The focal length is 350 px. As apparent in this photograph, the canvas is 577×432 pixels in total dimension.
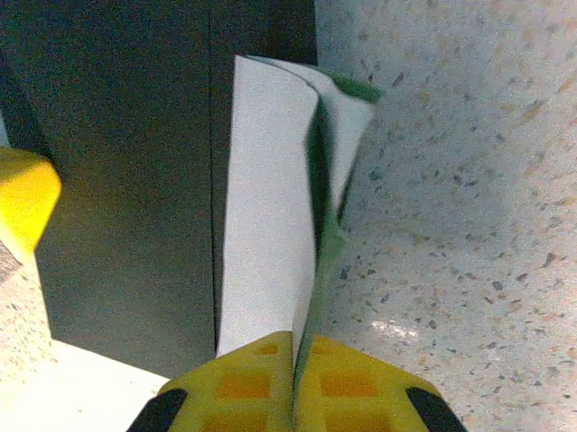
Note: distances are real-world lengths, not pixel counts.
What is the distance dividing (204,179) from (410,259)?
77 millimetres

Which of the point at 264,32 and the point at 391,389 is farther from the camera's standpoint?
the point at 264,32

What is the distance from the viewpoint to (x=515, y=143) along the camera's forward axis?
3.74 inches

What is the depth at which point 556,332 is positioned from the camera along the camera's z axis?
10.7 cm

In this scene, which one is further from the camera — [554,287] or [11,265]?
[11,265]

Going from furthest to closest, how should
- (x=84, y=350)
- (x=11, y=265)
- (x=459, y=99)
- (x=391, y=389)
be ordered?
(x=84, y=350), (x=11, y=265), (x=459, y=99), (x=391, y=389)

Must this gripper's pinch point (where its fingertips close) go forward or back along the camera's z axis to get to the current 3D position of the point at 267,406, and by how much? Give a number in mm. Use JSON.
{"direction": "back", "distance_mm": 34}

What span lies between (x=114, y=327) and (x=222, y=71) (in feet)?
0.450

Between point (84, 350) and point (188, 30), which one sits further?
point (84, 350)

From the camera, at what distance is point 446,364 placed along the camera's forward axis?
0.403 feet

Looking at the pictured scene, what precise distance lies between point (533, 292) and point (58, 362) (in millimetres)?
240

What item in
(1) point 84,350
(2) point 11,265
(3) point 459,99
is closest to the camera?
(3) point 459,99

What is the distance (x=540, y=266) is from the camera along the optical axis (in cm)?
10.3

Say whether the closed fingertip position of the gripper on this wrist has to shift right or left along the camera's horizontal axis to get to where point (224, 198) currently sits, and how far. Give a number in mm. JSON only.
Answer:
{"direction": "left", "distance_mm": 25}

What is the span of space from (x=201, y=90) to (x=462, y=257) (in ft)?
0.329

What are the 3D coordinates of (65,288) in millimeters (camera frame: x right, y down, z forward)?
(-115, 35, 178)

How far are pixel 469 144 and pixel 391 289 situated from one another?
5.2 centimetres

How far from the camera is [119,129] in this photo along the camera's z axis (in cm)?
13.4

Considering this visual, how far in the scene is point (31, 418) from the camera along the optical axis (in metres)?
0.237

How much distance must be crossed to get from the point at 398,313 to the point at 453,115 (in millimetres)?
67

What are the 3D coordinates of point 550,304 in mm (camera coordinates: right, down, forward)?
(79, 26, 105)

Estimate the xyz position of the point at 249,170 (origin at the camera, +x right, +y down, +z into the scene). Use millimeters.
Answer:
(-13, -16, 112)

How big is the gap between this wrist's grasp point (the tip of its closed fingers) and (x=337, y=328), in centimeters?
4.4

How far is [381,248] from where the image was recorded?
0.384ft

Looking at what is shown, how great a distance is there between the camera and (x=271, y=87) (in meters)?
0.099

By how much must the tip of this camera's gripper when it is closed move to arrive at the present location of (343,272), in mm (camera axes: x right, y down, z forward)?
(17, -16, 32)

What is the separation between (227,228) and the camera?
0.128m
